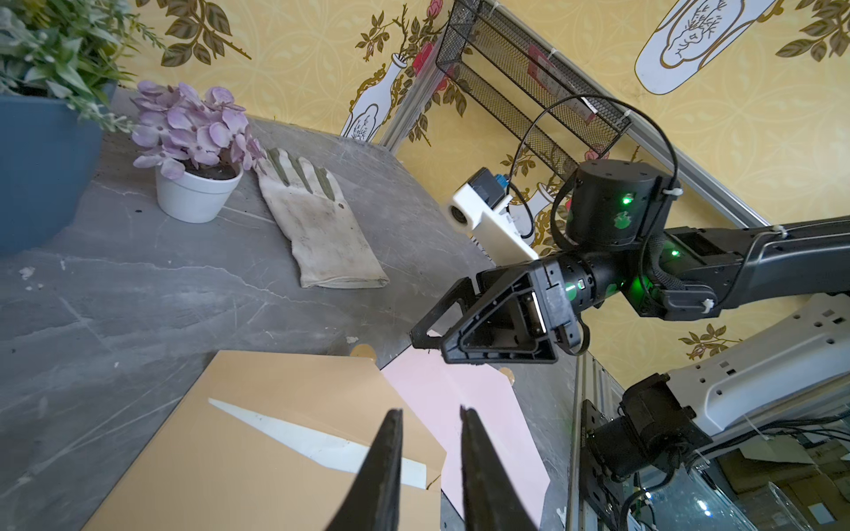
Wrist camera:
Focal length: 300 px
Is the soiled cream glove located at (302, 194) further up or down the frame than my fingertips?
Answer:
Up.
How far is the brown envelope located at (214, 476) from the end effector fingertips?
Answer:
18.0 cm.
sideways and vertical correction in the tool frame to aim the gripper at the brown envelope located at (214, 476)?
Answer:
Left 13.4 cm, down 11.1 cm.
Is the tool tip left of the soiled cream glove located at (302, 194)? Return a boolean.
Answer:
False
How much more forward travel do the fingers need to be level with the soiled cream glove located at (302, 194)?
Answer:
35.7 cm.
